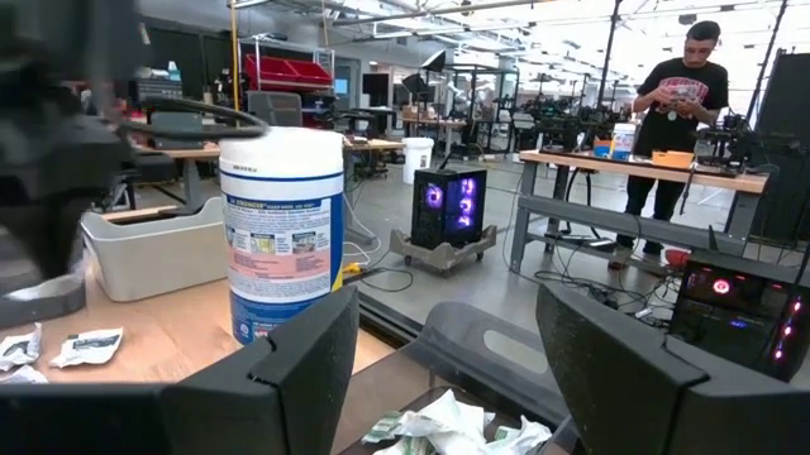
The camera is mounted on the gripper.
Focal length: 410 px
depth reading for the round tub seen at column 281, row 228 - 13.9 in
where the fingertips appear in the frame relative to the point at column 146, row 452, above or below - Above
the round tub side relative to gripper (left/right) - Left
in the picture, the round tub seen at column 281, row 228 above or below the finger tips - Above
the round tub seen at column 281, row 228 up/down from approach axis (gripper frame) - Down 2.6 in
